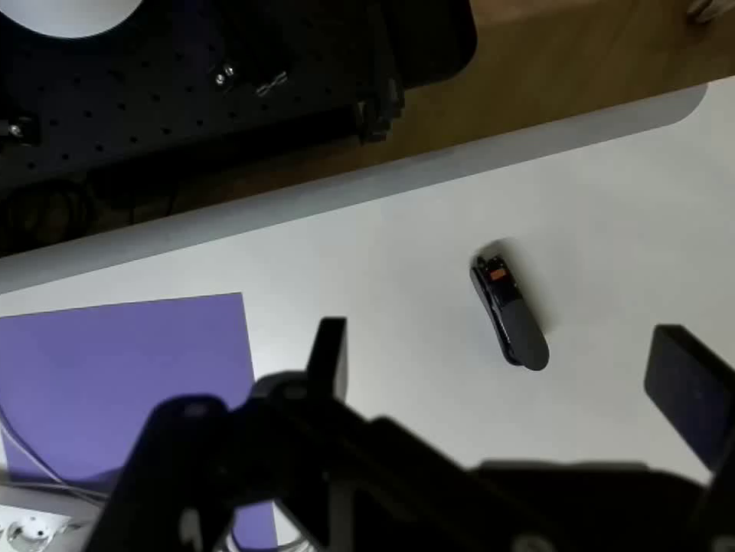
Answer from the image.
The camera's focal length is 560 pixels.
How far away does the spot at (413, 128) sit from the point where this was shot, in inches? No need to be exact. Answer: Looks like 58 in.
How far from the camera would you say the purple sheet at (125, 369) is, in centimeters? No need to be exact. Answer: I'd estimate 60 cm.
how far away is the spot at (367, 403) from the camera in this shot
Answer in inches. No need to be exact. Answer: Estimated at 25 in.
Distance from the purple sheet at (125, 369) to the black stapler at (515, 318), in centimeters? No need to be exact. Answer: That's roughly 41 cm.
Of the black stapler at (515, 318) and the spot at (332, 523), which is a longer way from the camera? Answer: The black stapler at (515, 318), by depth.
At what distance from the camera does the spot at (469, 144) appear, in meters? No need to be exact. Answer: That's 0.62 m.
